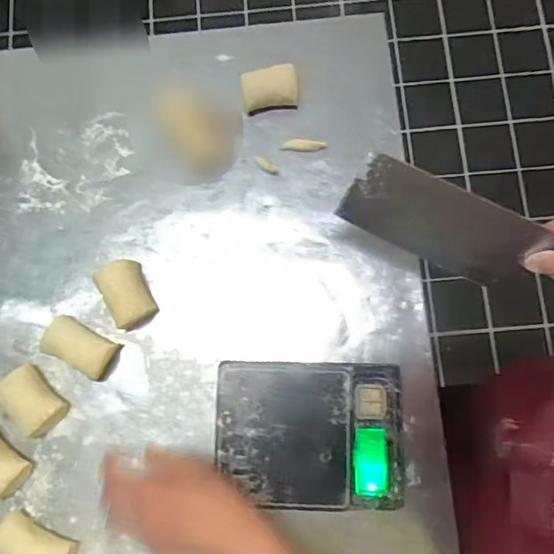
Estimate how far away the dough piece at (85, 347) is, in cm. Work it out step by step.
Opposite edges: (46, 328), (112, 366)
True span: about 8.8 cm
Span in the image = sqrt((112 - 46)^2 + (366 - 328)^2) = 76 px
Focal length: about 500 px
Distance = focal length * true span / span in the image = 500 * 8.8 / 76 = 57.9 cm
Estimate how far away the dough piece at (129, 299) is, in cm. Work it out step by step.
Opposite edges: (110, 260), (143, 324)
True span: about 8.5 cm
Span in the image = sqrt((143 - 110)^2 + (324 - 260)^2) = 72 px
Distance = focal length * true span / span in the image = 500 * 8.5 / 72 = 59.0 cm
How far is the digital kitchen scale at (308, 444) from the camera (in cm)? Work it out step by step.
Opposite edges: (214, 435), (403, 435)
True span: about 20.7 cm
Span in the image = 403 - 214 = 189 px
Distance = focal length * true span / span in the image = 500 * 20.7 / 189 = 54.8 cm
